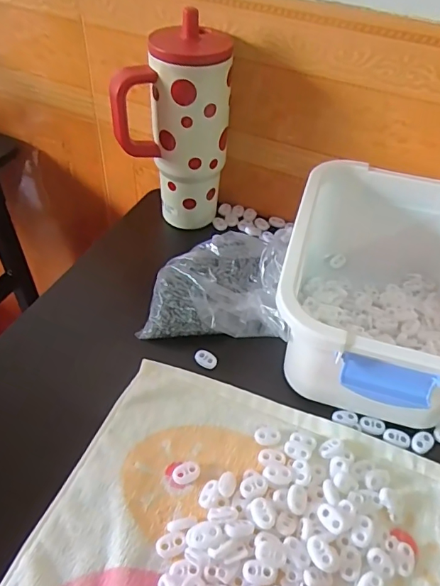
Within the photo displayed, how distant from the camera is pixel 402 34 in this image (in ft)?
1.395

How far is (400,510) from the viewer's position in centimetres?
35.9

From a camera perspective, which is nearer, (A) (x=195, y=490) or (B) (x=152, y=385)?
(A) (x=195, y=490)

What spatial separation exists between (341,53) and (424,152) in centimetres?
13.3

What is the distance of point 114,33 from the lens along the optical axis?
0.562 metres

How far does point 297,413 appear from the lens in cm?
41.5

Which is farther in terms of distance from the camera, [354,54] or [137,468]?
[354,54]

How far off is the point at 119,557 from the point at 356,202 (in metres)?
0.411

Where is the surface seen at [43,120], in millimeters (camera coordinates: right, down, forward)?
(-273, -267, 713)

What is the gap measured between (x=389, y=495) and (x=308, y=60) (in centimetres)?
41.5

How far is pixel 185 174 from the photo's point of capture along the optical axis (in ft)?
1.736

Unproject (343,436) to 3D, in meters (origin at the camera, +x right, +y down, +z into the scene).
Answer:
(0.107, 0.124, 0.398)

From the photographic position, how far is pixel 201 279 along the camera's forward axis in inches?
18.23

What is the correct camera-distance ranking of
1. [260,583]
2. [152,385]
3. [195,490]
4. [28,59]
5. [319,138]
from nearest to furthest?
1. [260,583]
2. [195,490]
3. [152,385]
4. [319,138]
5. [28,59]

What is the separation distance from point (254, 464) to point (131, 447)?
0.103 meters

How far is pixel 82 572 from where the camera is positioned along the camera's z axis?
0.322 metres

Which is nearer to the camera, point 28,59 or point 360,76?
point 360,76

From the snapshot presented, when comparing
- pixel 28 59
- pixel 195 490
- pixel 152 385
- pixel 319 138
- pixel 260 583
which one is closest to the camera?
pixel 260 583

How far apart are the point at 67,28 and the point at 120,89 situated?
0.630 feet

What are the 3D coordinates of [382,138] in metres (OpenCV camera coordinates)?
(0.172, -0.164, 0.490)

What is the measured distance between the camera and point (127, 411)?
40.8 centimetres

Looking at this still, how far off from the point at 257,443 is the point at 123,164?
460 millimetres

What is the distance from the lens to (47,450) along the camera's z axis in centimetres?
58.8
